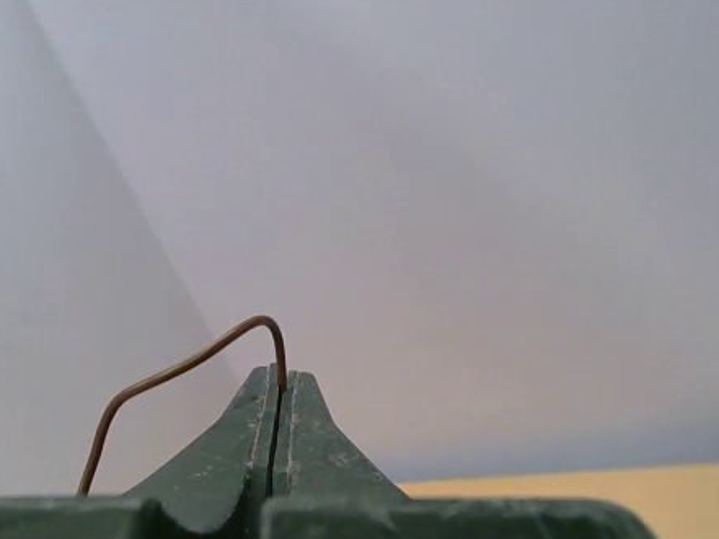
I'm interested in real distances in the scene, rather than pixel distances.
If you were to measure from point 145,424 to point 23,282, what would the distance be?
0.249 m

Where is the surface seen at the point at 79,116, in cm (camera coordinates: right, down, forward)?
(-36.3, -19.9, 81.1)

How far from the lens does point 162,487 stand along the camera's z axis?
0.078 meters

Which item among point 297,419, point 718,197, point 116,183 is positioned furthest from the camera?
point 116,183

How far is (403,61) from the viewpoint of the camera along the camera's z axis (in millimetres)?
730

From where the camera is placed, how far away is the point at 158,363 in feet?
2.825

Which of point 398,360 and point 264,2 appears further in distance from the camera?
point 398,360

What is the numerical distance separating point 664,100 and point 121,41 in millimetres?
643

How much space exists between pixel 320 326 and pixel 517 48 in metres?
0.446

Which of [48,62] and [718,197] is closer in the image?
[718,197]

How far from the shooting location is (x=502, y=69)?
70.3 cm

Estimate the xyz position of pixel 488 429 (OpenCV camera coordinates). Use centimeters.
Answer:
(18.1, 22.6, 90.2)

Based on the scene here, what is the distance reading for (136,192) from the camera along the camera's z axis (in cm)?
91.8

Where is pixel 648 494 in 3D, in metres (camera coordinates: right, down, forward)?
(0.347, 0.271, 0.775)

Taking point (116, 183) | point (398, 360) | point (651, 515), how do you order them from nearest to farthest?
point (651, 515) → point (116, 183) → point (398, 360)

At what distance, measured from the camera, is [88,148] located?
0.816m

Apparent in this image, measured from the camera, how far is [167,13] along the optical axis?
0.787 metres

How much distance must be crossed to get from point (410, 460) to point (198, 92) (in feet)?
2.011

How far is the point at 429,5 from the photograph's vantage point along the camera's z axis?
27.49 inches

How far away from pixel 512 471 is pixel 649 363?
0.837ft

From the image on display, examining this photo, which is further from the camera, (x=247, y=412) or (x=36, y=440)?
(x=36, y=440)

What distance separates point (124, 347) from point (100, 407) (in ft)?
0.281

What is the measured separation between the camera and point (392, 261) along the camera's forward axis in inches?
33.06
